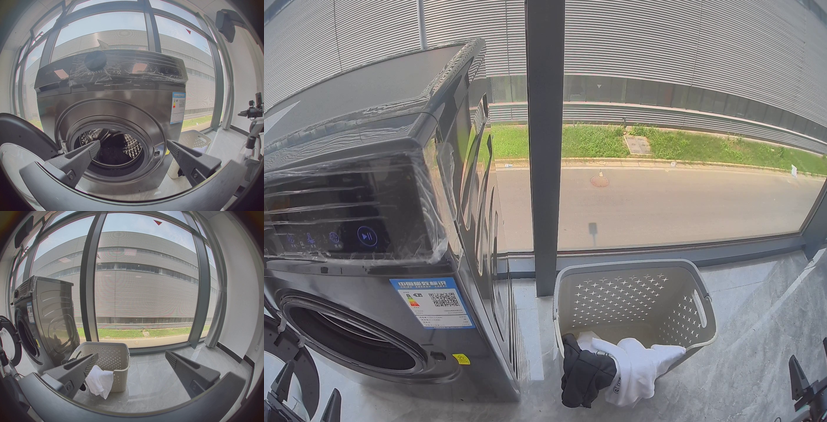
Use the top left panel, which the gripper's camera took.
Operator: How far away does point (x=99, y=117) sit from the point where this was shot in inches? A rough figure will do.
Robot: 7
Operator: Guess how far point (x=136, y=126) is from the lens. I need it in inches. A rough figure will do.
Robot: 7
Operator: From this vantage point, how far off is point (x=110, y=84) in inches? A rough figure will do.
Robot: 6
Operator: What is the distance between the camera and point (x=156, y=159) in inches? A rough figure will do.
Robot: 9
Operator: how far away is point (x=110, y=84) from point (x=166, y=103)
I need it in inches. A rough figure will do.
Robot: 6
